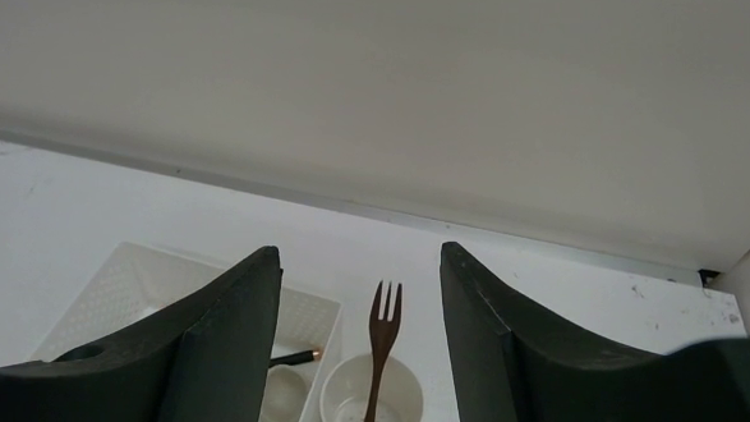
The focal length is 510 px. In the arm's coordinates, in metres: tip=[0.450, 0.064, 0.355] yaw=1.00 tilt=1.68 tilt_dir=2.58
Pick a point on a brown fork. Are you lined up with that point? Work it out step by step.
Brown fork: pixel (382, 328)
Going straight down, the gripper lands: below the picture
Gap right in the picture ≈ 0.024 m
Gap up in the picture ≈ 0.108 m
Picture right, in the arm's axes = (cos(yaw), sin(yaw)) = (cos(1.00), sin(1.00)) = (0.540, 0.841)
Picture up, in the arm's axes = (-sin(yaw), cos(yaw)) = (-0.841, 0.540)
Move = gap right × picture right + gap up × picture up = 0.024 × (0.540, 0.841) + 0.108 × (-0.841, 0.540) = (-0.078, 0.079) m
Target = tip + move = (0.450, 0.064) + (-0.078, 0.079) = (0.372, 0.143) m
Distance to move = √((-0.078)² + 0.079²) = 0.111 m
Lined up (within 0.02 m)? 0.111 ≥ 0.02, so no
